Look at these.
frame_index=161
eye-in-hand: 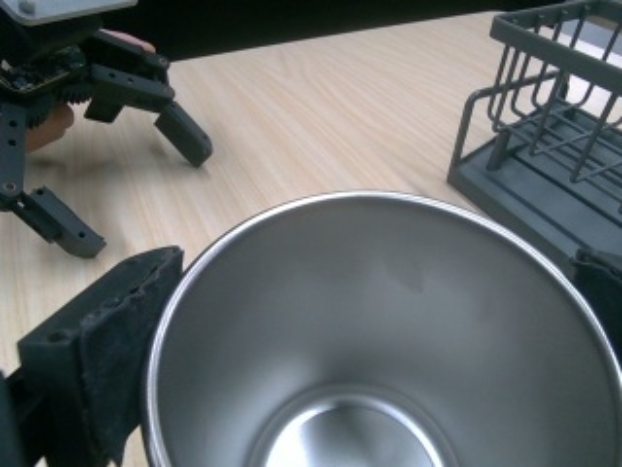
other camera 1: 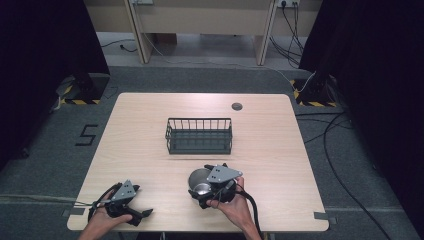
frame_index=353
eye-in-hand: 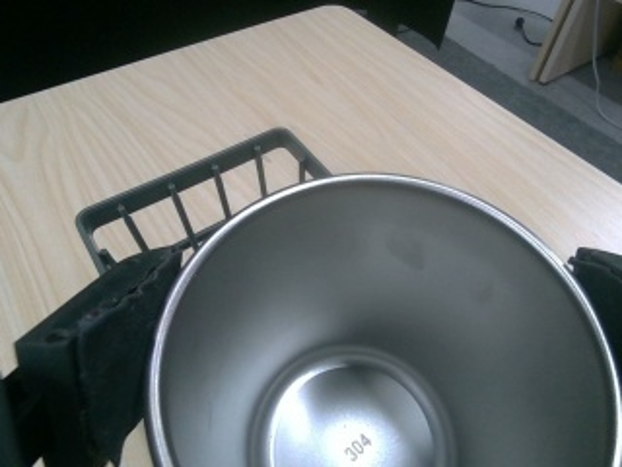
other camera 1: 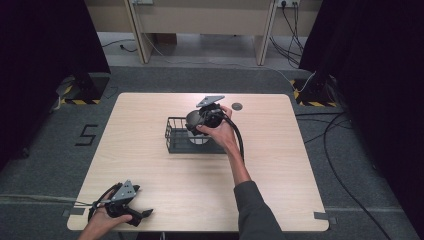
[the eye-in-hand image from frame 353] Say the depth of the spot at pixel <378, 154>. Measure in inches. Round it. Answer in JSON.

{"answer_in": 13}

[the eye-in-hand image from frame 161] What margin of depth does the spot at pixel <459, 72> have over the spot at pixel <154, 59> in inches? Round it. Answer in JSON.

{"answer_in": 5}

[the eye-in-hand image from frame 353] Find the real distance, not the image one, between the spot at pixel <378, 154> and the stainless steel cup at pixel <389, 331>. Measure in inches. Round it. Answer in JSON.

{"answer_in": 10}

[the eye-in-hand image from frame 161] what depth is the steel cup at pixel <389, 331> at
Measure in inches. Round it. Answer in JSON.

{"answer_in": 4}

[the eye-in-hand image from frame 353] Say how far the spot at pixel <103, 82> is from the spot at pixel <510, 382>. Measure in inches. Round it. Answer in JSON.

{"answer_in": 16}

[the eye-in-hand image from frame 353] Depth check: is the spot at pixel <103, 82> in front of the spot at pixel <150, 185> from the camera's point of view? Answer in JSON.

{"answer": false}

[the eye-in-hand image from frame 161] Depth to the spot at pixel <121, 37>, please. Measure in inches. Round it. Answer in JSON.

{"answer_in": 10}

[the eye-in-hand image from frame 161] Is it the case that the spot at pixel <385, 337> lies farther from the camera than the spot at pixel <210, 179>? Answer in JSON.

{"answer": false}

